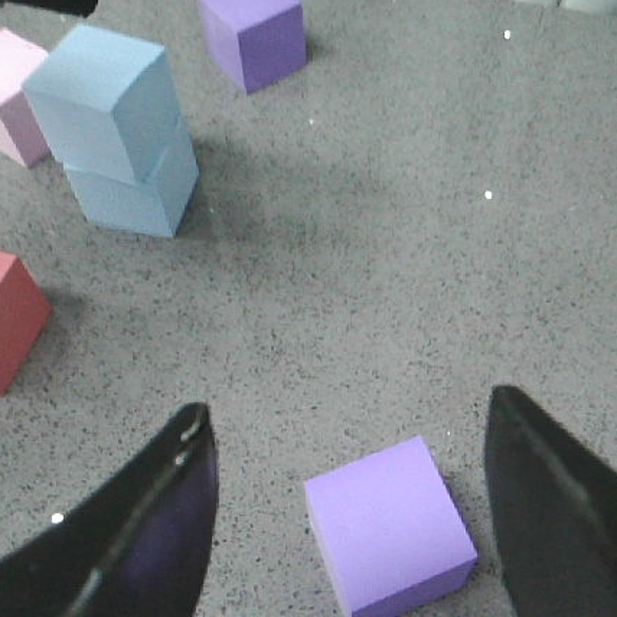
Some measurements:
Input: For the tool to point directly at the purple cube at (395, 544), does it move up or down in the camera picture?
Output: down
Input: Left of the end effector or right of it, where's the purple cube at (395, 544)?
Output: right
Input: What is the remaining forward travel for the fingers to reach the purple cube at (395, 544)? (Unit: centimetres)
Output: about 15.2 cm
